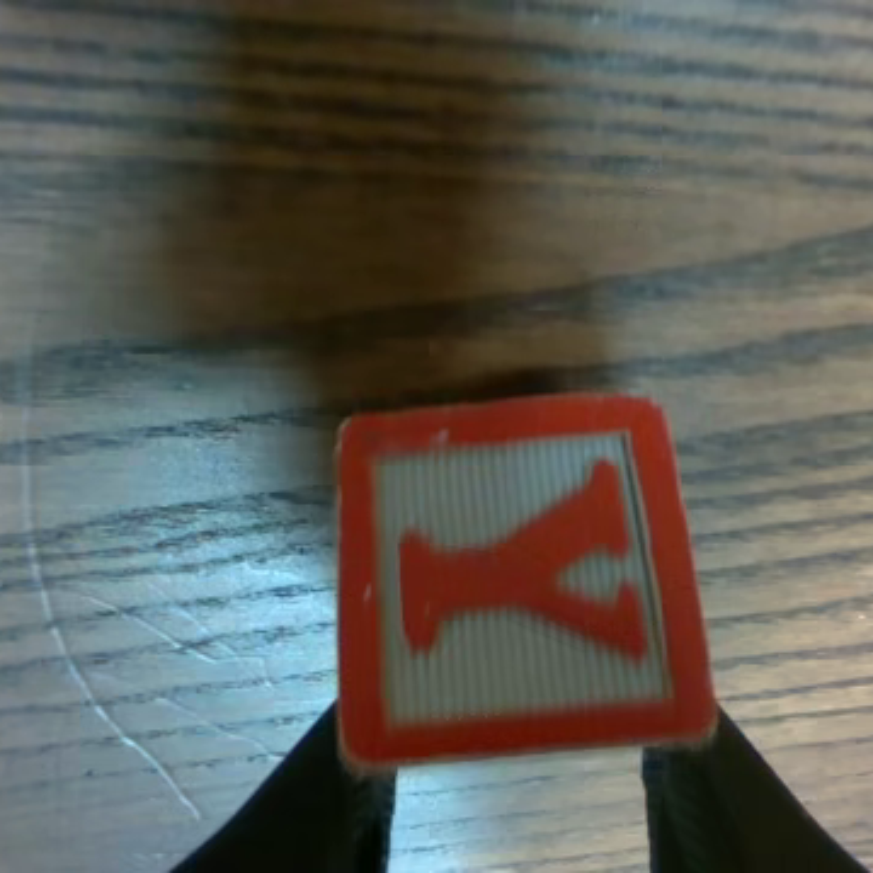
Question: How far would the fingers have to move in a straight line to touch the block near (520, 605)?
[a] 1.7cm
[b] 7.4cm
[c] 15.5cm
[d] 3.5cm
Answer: [d]

